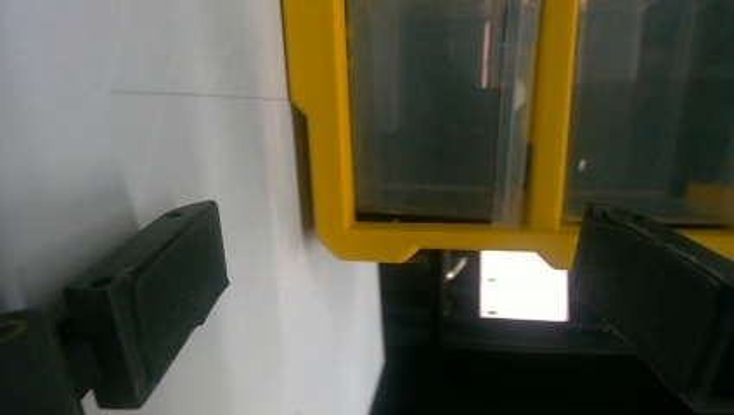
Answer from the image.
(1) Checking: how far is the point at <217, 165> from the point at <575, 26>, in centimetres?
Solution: Approximately 14.3 centimetres
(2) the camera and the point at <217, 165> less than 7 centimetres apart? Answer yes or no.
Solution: No
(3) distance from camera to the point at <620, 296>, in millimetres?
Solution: Approximately 73 millimetres
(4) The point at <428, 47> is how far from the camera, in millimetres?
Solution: Approximately 166 millimetres
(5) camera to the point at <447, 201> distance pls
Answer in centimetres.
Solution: Approximately 17.9 centimetres
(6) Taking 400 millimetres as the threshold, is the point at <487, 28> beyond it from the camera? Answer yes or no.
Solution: No
